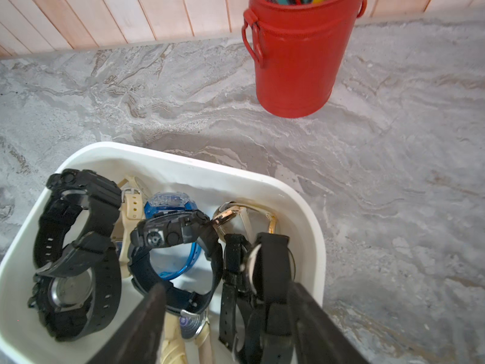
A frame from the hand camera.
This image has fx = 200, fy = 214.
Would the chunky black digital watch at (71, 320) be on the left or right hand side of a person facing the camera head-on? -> right
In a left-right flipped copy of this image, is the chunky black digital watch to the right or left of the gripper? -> right
